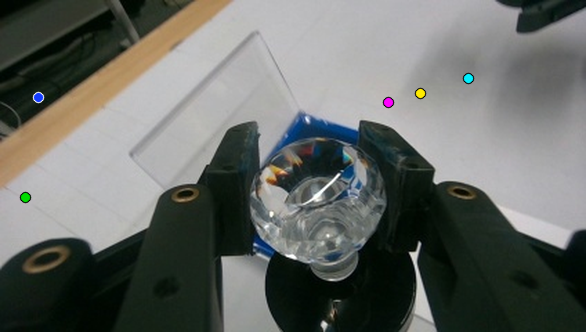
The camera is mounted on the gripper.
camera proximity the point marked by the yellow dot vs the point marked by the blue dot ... The point marked by the yellow dot.
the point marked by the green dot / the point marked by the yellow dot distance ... 397 mm.
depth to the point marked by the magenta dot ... 306 mm.
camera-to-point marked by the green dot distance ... 278 mm.
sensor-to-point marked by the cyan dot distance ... 317 mm.
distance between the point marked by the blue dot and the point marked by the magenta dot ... 1767 mm.
